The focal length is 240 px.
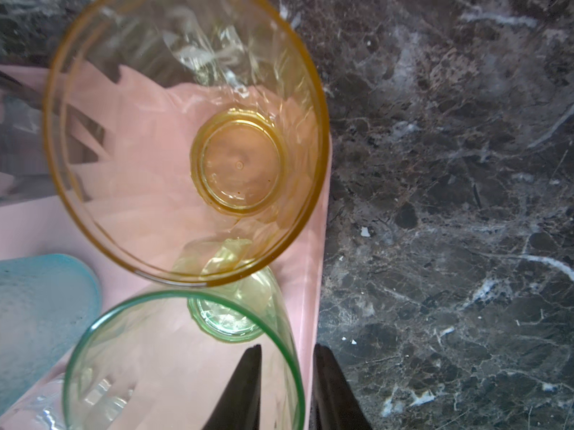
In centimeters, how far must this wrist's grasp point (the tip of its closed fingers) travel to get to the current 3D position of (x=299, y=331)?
8.5

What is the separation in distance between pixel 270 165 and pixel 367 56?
90 mm

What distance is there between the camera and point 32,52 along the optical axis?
0.16 meters

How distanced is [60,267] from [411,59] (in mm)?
254

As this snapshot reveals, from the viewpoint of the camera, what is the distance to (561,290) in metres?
0.18

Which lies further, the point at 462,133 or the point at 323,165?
the point at 462,133

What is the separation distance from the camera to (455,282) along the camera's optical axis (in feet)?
0.57

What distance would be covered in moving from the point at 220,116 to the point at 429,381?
23.8 centimetres

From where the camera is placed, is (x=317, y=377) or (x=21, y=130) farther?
(x=21, y=130)

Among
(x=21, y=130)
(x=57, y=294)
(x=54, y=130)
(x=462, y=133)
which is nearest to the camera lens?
(x=54, y=130)

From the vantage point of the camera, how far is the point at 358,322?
7.04 inches

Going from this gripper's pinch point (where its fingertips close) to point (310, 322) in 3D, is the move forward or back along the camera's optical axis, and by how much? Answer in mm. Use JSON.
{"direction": "forward", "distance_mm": 77}

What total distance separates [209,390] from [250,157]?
150 mm

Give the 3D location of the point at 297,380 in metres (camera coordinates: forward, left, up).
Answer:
(0.082, -0.004, -0.053)

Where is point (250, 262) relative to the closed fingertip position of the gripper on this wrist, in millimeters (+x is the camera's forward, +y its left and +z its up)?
(-15, 10, 39)

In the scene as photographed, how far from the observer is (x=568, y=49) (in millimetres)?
157

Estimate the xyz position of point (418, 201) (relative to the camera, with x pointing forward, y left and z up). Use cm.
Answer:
(16.8, -9.1, 0.8)

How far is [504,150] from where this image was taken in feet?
0.54

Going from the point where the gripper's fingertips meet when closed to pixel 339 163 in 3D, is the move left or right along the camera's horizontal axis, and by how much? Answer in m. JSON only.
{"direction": "right", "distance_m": 0.037}

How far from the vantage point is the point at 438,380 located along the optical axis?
0.18 m

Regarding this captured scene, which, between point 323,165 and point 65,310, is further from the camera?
point 65,310

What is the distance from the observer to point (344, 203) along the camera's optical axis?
169 mm

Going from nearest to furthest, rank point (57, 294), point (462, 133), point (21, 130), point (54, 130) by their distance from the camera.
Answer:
point (54, 130) → point (21, 130) → point (57, 294) → point (462, 133)

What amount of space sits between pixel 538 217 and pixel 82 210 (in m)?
0.26

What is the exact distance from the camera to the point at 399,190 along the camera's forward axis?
0.17 metres

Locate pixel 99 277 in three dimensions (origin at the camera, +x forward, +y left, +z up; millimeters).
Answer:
(171, 134, -42)

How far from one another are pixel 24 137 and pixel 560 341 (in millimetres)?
361
